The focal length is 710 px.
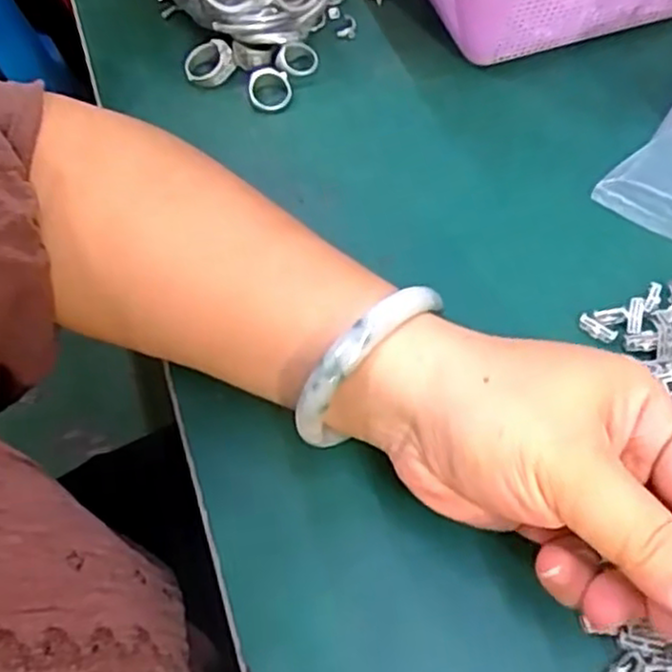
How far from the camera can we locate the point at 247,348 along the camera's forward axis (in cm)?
25.3

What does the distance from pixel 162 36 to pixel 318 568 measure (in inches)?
12.11

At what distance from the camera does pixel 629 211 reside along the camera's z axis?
1.102 feet

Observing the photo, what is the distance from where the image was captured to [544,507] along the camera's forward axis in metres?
0.208

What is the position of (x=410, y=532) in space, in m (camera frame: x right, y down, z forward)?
(0.028, 0.071, 0.275)

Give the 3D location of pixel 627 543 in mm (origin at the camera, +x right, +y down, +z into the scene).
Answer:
(79, 55, 201)

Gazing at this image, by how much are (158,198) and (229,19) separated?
17.0 centimetres

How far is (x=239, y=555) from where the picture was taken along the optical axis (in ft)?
0.910

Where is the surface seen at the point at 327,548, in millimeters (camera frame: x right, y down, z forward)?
(-3, 76, 276)

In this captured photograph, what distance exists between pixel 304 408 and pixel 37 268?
4.41 inches

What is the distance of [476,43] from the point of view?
361mm

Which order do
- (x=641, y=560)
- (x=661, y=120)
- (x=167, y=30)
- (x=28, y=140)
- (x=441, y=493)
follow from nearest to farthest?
(x=641, y=560) → (x=441, y=493) → (x=28, y=140) → (x=661, y=120) → (x=167, y=30)

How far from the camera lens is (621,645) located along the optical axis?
253 millimetres

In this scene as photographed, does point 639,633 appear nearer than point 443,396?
No

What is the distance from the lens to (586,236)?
33.7 centimetres

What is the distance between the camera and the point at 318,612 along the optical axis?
0.267 meters

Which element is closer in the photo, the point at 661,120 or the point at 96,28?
the point at 661,120

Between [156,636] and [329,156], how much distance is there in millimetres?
229

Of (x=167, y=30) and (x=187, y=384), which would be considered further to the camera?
(x=167, y=30)

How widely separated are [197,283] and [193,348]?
3.2 cm

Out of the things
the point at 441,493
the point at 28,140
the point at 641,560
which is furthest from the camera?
the point at 28,140

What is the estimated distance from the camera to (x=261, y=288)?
0.822ft

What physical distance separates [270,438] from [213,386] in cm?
3.0
